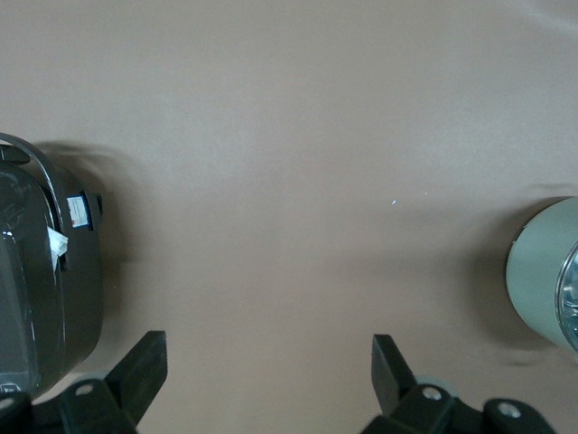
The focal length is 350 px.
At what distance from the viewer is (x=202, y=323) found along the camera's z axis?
0.627m

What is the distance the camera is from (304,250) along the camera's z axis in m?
0.605

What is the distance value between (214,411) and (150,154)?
1.578 feet

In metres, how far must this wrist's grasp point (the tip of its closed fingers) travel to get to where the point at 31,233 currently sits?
0.437

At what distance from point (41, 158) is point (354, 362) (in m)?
0.583

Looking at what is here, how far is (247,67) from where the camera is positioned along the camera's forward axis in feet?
1.879

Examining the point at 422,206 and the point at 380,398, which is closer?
the point at 380,398

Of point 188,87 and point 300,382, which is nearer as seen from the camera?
point 188,87

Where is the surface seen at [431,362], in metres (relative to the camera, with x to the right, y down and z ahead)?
(0.249, 0.252, 0.621)

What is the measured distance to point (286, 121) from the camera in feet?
1.908

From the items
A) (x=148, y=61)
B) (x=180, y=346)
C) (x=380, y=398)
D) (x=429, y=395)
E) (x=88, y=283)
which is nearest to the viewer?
(x=429, y=395)

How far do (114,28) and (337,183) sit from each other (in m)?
0.448

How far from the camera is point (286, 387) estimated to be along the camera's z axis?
2.086 feet

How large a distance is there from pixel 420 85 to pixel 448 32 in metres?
0.093

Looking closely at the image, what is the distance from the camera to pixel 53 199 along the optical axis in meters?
0.465

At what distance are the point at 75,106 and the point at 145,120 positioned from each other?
12.3 cm

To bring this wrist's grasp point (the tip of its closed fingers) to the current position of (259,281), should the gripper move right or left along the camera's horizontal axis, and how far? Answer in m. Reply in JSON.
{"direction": "left", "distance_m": 0.046}

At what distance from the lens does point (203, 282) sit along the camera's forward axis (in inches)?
24.32

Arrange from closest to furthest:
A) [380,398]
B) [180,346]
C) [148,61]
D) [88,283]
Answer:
1. [380,398]
2. [88,283]
3. [148,61]
4. [180,346]

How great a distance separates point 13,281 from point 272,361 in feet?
1.342

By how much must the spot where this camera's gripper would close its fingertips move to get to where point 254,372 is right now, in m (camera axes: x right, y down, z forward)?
(-0.058, 0.214, 0.470)

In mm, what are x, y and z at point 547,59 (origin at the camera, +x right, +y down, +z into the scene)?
(411, -260, 558)

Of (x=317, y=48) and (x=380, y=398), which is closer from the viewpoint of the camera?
(x=380, y=398)

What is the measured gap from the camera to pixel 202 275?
0.616 m

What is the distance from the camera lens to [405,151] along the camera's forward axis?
582mm

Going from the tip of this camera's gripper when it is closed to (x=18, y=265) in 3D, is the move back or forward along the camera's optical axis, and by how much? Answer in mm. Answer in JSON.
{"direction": "forward", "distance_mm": 265}

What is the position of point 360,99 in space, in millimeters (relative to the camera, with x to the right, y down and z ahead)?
(113, -200, 574)
